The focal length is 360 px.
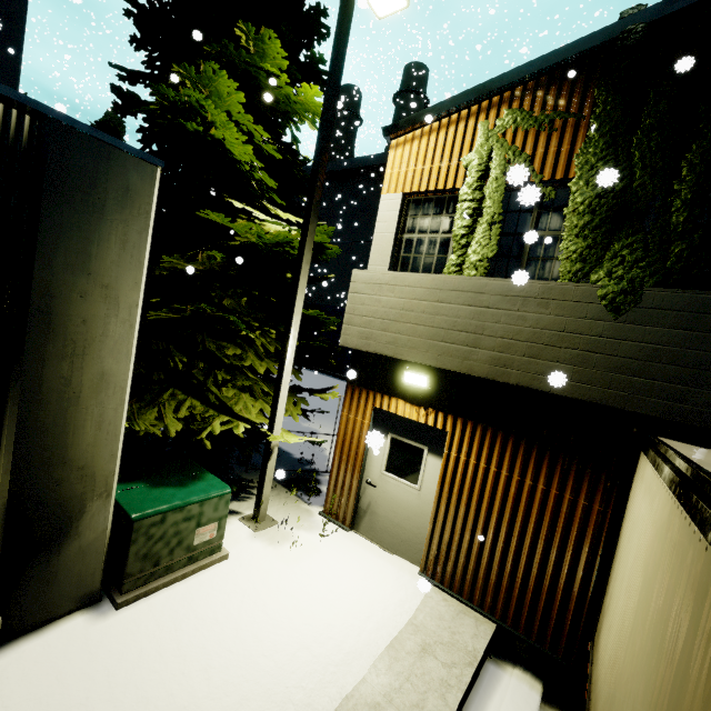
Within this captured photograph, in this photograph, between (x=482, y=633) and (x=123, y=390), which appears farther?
(x=482, y=633)

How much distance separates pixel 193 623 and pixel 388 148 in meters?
36.2

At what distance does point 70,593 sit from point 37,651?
512 mm

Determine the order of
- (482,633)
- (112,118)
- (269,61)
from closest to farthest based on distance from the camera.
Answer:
(482,633) → (269,61) → (112,118)

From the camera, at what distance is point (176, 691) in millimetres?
3430

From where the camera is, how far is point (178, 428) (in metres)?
5.61

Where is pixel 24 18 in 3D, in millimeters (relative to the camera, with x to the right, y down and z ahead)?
(-7655, -7810, 8234)

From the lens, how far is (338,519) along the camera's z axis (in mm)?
7078

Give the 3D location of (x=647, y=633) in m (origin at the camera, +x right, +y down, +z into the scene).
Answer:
(1.66, 1.59, 2.03)

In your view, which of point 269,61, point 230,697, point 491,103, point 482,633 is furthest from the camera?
point 269,61

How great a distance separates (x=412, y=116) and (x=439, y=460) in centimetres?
608

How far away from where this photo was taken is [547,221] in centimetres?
525

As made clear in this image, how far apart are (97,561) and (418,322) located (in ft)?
17.6

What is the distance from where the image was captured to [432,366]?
5848 mm

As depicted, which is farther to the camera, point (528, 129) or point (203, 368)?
point (203, 368)

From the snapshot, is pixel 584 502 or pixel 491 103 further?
pixel 491 103

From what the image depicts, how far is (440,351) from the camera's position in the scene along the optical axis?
578 cm

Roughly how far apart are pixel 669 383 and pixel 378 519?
4936 millimetres

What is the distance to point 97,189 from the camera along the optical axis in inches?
137

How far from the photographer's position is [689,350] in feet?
13.2

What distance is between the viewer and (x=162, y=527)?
452 centimetres

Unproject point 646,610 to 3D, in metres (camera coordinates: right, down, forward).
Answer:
(1.78, 1.56, 2.18)

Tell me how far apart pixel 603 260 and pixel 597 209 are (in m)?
0.67
